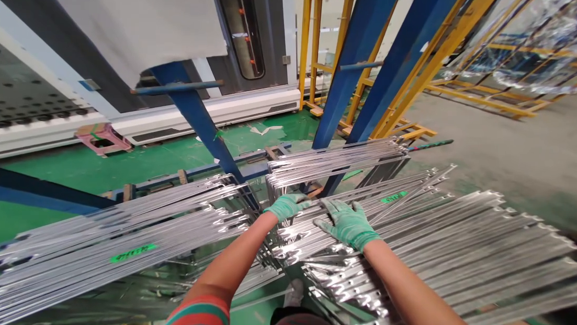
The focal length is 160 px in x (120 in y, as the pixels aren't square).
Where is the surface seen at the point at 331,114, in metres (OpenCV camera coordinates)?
(0.149, -0.217, 0.579)

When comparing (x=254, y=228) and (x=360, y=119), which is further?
(x=360, y=119)

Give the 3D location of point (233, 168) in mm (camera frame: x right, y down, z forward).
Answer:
(-203, 28, 595)

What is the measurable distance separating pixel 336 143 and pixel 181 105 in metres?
1.699

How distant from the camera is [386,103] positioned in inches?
21.62

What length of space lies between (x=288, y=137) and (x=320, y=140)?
4.922ft

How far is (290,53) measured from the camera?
6.093 ft

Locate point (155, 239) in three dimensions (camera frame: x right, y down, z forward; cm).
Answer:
(-35.1, 26.6, 41.9)

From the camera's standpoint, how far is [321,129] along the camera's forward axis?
0.659 m

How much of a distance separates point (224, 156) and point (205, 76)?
1.588 m

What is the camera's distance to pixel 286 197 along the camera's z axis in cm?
44.8

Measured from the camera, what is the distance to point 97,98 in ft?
4.744

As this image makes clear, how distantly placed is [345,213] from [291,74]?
2.253 metres

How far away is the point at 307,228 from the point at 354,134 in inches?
20.29

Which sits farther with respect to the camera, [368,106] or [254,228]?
[368,106]

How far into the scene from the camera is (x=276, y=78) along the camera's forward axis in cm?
205.6

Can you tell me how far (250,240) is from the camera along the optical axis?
344mm

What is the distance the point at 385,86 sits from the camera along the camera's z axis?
502mm

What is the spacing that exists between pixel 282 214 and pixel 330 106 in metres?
0.472

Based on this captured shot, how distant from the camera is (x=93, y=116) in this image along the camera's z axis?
172.5cm
